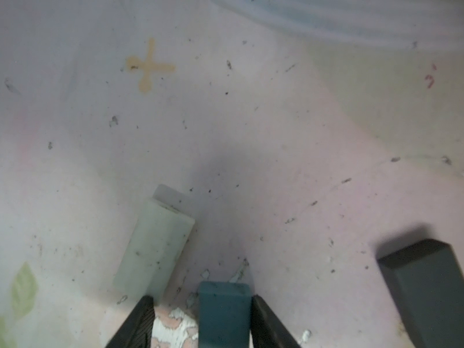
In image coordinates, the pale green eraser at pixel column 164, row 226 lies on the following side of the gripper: left.
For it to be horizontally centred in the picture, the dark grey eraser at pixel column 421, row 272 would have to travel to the left.
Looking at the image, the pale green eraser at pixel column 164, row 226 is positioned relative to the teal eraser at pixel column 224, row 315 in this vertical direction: up.
